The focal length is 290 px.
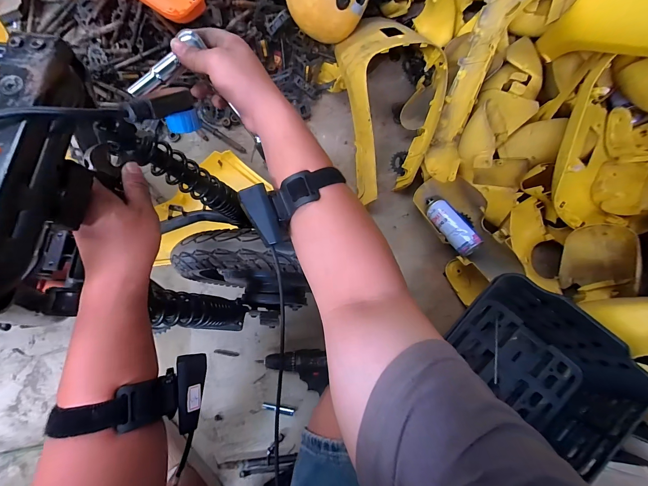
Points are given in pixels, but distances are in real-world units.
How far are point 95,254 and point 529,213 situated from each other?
0.974m

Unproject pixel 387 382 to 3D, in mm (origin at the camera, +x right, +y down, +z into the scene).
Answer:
(48, 105, 219)

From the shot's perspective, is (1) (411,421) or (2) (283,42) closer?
(1) (411,421)

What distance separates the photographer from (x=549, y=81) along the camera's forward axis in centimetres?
86.9

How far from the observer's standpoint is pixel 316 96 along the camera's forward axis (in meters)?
0.969

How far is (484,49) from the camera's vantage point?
81.5 centimetres

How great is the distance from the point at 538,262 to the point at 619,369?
313 mm

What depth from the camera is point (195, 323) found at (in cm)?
42.7

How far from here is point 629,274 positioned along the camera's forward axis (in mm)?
734

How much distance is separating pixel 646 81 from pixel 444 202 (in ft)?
1.863

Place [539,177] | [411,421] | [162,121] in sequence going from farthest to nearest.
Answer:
[162,121] → [539,177] → [411,421]

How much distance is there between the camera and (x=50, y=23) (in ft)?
3.314

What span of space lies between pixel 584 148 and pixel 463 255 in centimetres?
45.6

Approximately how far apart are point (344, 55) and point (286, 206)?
2.438 ft

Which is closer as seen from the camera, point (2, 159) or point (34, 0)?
point (2, 159)

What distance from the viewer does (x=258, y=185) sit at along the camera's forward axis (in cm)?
32.2

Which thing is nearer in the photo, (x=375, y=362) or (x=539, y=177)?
(x=375, y=362)

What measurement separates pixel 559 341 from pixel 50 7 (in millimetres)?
1875

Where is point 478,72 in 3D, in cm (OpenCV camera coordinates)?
(42.5, -46.7, 79.5)

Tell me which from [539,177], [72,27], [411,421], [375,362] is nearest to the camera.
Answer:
[411,421]

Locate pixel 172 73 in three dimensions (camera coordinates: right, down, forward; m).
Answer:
(-0.178, -0.199, 0.341)

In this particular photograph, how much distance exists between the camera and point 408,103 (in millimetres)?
860

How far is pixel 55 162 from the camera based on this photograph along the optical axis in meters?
0.229
